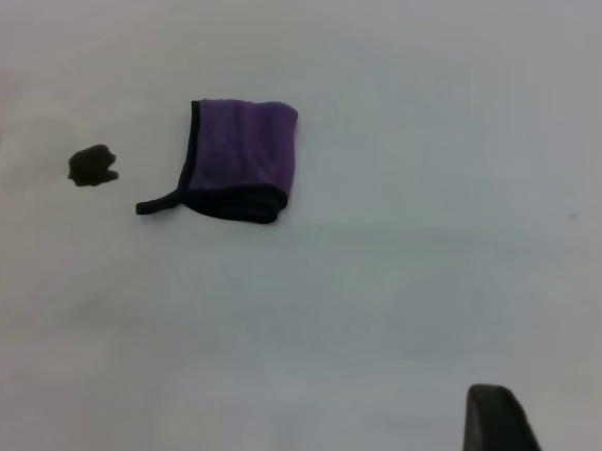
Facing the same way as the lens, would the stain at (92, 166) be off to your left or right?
left
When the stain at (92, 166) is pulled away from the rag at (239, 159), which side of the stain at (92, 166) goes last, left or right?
right
